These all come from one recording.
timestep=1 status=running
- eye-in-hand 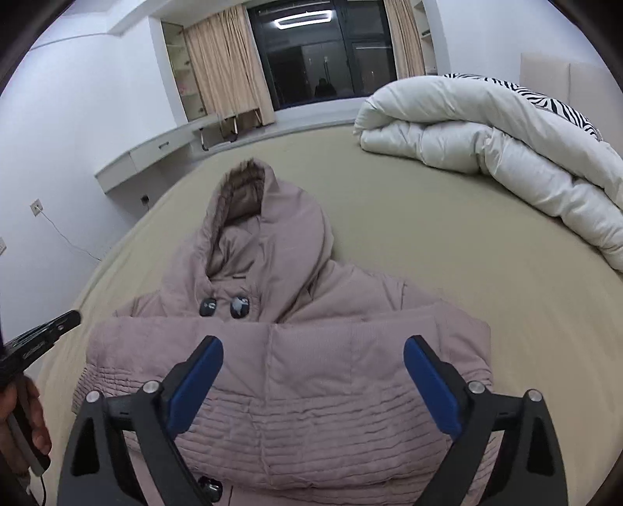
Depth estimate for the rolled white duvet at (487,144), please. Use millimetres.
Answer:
367 millimetres.
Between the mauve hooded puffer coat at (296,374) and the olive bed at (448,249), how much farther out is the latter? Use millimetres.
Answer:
141 millimetres.
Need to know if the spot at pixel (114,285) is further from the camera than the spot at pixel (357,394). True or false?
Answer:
True.
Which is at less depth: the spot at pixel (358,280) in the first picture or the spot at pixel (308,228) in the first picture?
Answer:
The spot at pixel (358,280) in the first picture.
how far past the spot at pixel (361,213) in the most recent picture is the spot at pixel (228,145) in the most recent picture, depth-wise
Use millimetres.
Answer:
1404 millimetres.
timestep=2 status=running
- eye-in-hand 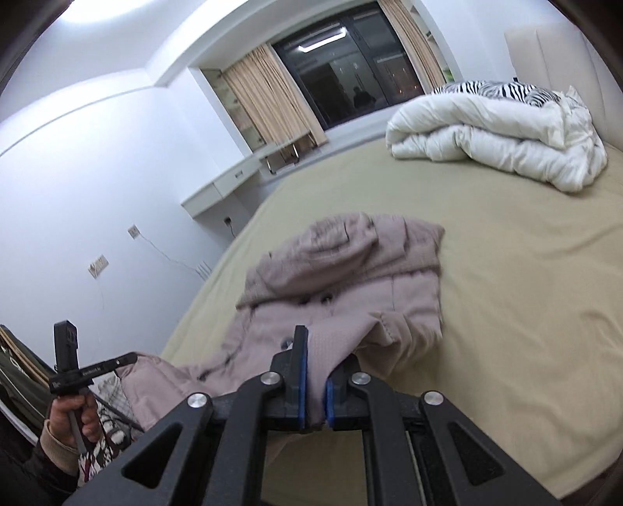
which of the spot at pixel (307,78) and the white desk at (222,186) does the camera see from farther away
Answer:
The spot at pixel (307,78).
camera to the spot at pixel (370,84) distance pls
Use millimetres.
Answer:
2381 millimetres.
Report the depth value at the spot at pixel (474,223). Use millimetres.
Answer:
446 millimetres.
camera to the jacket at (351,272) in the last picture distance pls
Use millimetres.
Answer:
454 millimetres.
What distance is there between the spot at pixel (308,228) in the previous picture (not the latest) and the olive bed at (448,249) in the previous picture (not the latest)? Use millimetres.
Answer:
212 millimetres.
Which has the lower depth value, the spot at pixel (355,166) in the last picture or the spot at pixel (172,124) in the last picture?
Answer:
The spot at pixel (355,166) in the last picture.
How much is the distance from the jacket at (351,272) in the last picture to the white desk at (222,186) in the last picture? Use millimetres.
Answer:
1844 millimetres.
